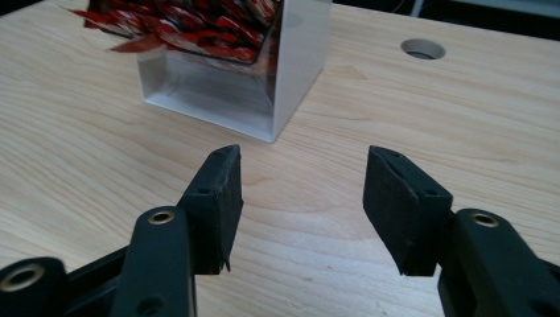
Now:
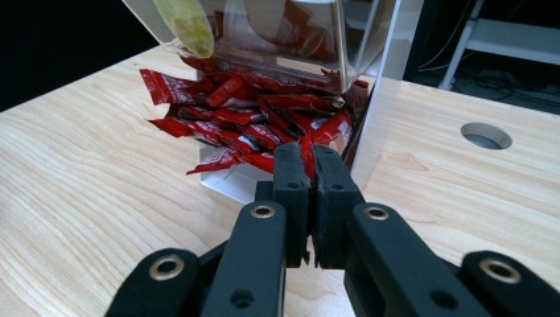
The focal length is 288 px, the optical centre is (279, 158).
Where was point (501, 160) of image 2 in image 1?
[434, 68]
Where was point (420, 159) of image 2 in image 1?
[360, 70]
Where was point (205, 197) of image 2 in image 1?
[148, 112]
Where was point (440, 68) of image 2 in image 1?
hidden
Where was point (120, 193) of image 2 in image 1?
[60, 115]
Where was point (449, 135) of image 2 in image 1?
[389, 50]
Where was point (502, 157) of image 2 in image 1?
[435, 66]
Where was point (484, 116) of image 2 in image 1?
[423, 33]
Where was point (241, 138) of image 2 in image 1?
[163, 21]
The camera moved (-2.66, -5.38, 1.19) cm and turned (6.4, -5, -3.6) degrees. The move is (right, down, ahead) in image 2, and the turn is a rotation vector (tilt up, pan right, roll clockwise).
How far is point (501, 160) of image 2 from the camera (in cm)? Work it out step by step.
Match in image 1: (434, 68)
Lens distortion: small
Corrected for the turn = (434, 68) rotated by (-6.4, 5, 3.6) degrees = (468, 109)
Disparity in y = 109 - 160 = -51 px
Pixels from centre = 109 - 158 = -49 px
Depth = (focal length × move down - pixels from centre × move ahead) / disparity = (288 × (-5.38) - (-49) × 1.19) / (-51) = (-1549.44 - (-58.31)) / (-51) = -1491.13 / (-51) = 29.2 cm
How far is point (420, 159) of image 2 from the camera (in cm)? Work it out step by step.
Match in image 1: (360, 70)
Lens distortion: small
Corrected for the turn = (360, 70) rotated by (-6.4, 5, 3.6) degrees = (390, 108)
Disparity in y = 108 - 159 = -51 px
Pixels from centre = 108 - 158 = -50 px
Depth = (focal length × move down - pixels from centre × move ahead) / disparity = (288 × (-5.38) - (-50) × 1.19) / (-51) = (-1549.44 - (-59.5)) / (-51) = -1489.94 / (-51) = 29.2 cm
